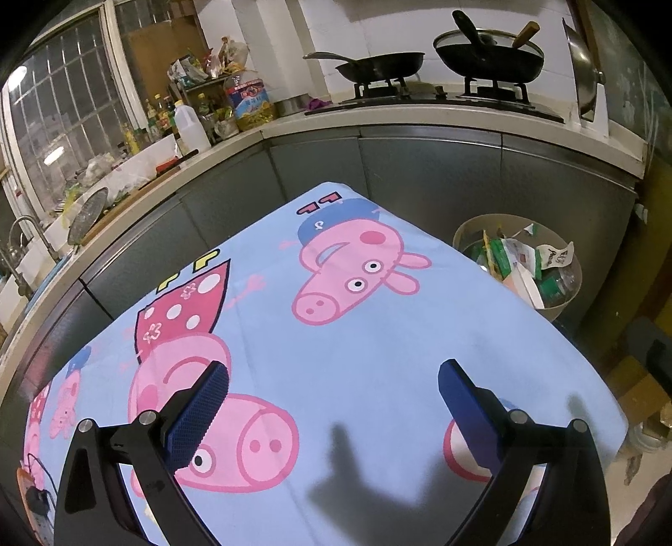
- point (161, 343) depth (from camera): 29.6 cm
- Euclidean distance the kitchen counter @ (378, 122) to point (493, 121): 28.6 cm
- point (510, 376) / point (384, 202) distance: 64.1 cm
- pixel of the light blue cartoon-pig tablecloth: (357, 345)
